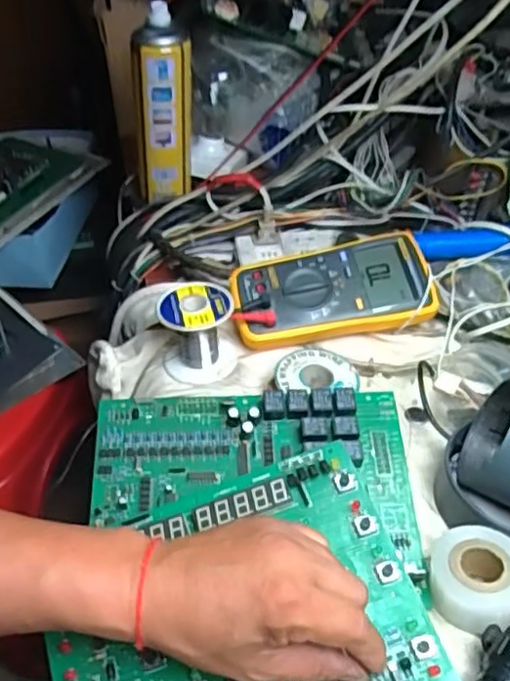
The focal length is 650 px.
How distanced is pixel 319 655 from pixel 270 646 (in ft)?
0.11

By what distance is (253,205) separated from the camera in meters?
0.72

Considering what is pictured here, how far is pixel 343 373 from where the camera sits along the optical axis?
0.54 m

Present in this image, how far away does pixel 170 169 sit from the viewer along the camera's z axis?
0.76 metres

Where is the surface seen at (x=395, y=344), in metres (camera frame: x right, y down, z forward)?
(0.126, 0.004, 0.609)

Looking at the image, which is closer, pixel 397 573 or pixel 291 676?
pixel 291 676

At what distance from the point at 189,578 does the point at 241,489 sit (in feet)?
0.31

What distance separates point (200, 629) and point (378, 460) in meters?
0.21

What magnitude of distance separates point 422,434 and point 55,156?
0.71m

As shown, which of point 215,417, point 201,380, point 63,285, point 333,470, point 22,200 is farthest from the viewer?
point 63,285

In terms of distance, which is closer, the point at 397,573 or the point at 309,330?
the point at 397,573

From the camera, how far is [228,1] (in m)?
0.78

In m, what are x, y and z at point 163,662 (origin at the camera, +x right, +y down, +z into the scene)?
(-0.054, 0.189, 0.368)

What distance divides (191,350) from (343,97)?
0.31 meters

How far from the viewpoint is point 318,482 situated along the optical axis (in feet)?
1.39

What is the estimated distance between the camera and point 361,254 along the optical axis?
0.61 meters

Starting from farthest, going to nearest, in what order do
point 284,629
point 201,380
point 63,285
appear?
point 63,285
point 201,380
point 284,629

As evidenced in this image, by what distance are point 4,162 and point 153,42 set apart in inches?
15.22

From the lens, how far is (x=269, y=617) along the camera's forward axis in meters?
0.31

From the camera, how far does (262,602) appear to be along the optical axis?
0.31 metres

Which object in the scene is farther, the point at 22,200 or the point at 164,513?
the point at 22,200

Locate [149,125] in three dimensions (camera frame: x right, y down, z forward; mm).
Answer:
(-120, -239, 726)

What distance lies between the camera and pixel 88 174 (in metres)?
0.97
